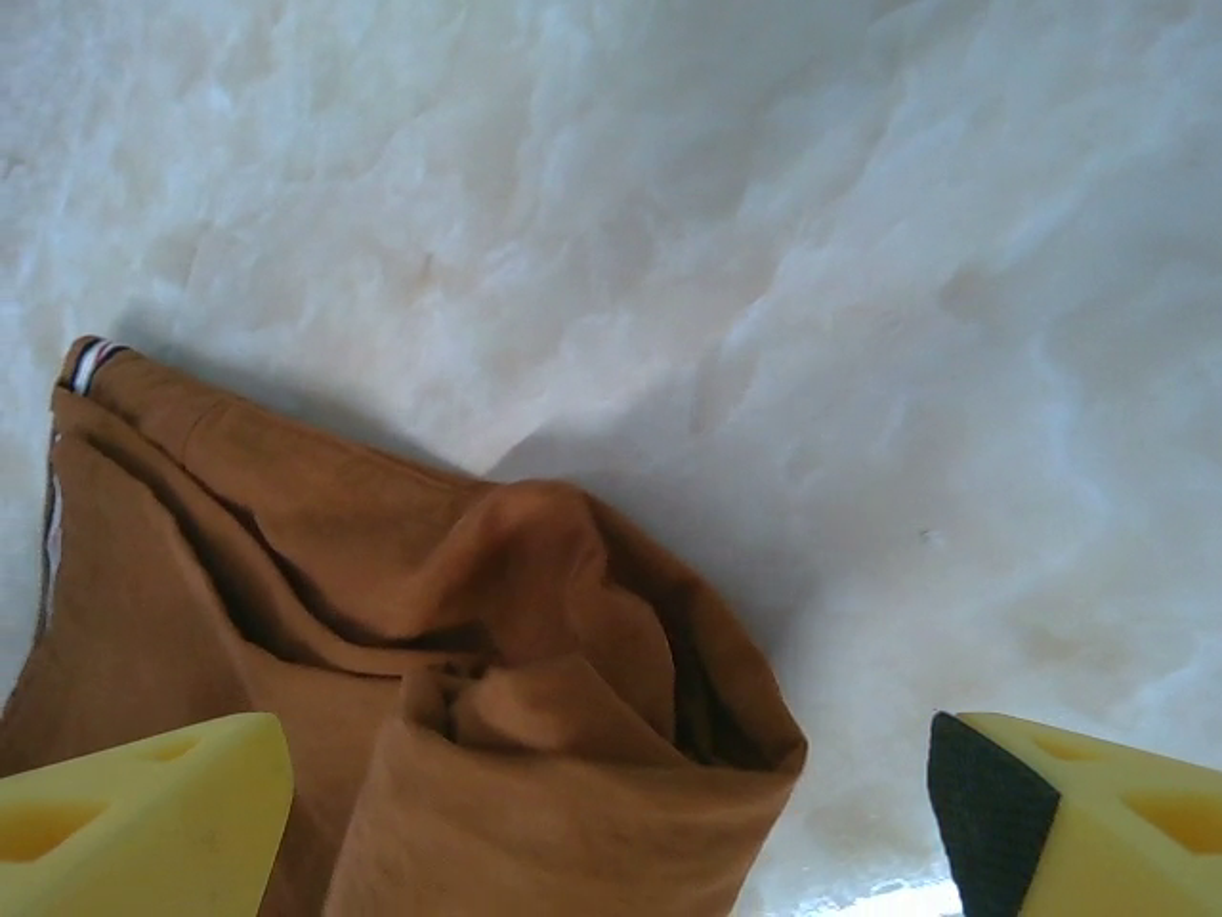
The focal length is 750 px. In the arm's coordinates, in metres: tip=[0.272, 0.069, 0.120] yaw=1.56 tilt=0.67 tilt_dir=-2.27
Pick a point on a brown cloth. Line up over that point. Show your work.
Brown cloth: at (531, 717)
Spot straight below the gripper: (846, 589)
Error right in the picture ≈ -0.047 m
Error up in the picture ≈ -0.020 m
Picture right, in the arm's axes = (cos(yaw), sin(yaw)) = (cos(1.56), sin(1.56)) = (0.011, 1.000)
Picture up, in the arm's axes = (-sin(yaw), cos(yaw)) = (-1.000, 0.011)
Move = error right · picture right + error up · picture up = -0.047 · (0.011, 1.000) + (-0.020) · (-1.000, 0.011) = (0.019, -0.047) m
Target = tip + move = (0.272, 0.069) + (0.019, -0.047) = (0.291, 0.022) m
Distance to move = √(0.019² + (-0.047)²) = 0.051 m
Already lined up (within 0.02 m)? 0.051 ≥ 0.02, so no
